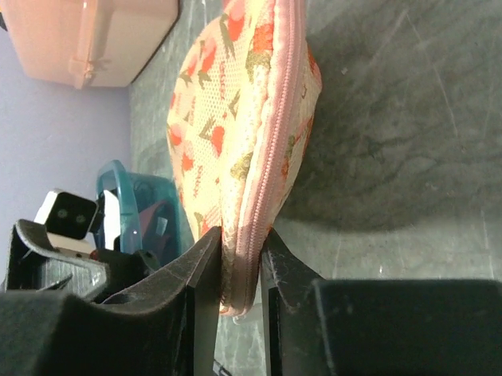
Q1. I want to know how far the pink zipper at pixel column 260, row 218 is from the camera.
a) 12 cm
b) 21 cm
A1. a) 12 cm

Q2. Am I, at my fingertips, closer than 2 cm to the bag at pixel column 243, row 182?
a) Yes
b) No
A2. b) No

